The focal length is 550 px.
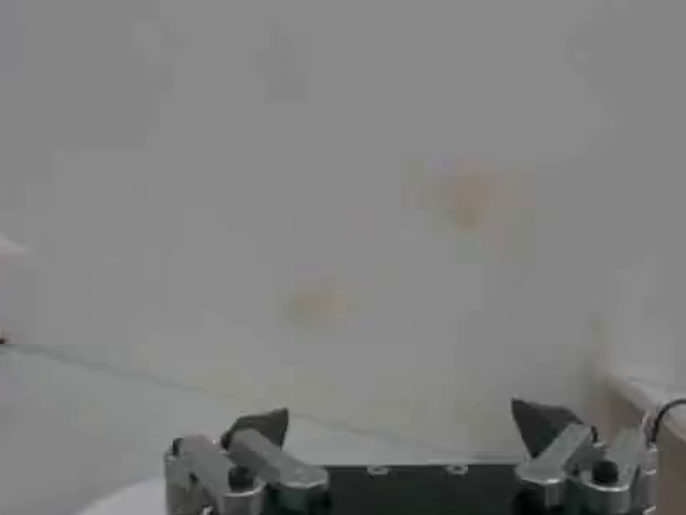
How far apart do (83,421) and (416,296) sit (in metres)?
0.386

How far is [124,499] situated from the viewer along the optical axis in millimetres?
396

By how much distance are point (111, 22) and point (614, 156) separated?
23.88 inches

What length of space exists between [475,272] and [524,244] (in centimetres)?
6.8

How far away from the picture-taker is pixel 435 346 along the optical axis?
26.45 inches

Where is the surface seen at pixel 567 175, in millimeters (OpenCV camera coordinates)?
(269, -98, 641)

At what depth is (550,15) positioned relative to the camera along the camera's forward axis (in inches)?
24.53

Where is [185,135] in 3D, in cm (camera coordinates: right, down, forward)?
(-18.4, -14.3, 66.2)

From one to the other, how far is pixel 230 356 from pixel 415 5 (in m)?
0.469

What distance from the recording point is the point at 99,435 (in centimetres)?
53.3

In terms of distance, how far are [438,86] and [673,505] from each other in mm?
503

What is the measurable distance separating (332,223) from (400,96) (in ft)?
0.550

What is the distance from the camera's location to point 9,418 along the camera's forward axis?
0.527 m

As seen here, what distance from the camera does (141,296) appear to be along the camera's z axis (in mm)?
686

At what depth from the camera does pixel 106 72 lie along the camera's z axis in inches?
25.99

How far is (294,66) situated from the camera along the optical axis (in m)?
0.646

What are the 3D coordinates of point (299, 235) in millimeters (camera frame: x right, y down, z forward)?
(-51, -26, 667)

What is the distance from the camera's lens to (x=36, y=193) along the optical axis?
680mm
